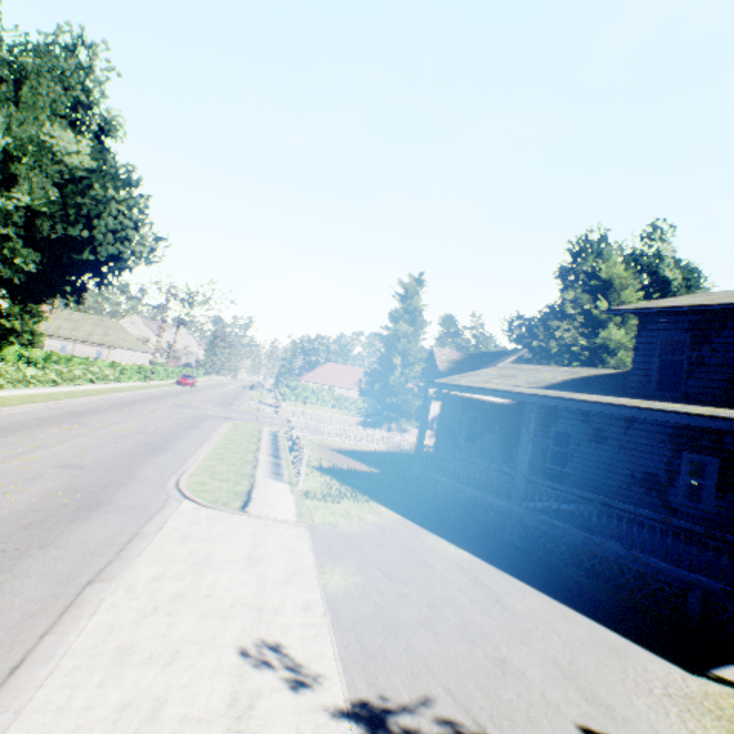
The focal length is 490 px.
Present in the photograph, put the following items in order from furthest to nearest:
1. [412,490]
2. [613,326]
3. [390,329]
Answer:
1. [390,329]
2. [613,326]
3. [412,490]

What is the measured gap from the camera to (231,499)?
13.2 meters

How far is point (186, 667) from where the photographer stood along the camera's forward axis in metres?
5.78

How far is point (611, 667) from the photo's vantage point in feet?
26.0

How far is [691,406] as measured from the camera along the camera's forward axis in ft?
41.8

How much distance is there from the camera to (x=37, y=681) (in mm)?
5171

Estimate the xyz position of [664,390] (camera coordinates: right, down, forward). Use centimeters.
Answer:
(1008, 81, 1676)

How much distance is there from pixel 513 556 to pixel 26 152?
26.9m

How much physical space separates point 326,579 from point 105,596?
377 centimetres

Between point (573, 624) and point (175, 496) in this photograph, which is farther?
point (175, 496)

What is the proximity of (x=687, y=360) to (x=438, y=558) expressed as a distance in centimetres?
1080

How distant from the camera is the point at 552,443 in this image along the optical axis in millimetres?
20054

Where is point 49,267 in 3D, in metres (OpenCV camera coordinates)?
(-20.69, -6.46, 31.78)

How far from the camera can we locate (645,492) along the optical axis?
16.5m

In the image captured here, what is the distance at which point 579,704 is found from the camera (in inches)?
264

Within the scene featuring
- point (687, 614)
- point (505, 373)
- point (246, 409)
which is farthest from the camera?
point (246, 409)

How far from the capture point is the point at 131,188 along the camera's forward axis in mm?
28394

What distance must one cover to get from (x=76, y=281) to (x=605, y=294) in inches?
1438

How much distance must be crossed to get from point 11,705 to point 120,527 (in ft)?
17.7

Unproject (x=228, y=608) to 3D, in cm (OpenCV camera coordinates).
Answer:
(-206, 358, 736)

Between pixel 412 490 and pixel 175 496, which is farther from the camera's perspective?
pixel 412 490

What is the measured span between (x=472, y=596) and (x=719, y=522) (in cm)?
953

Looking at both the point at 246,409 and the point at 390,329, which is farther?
the point at 390,329
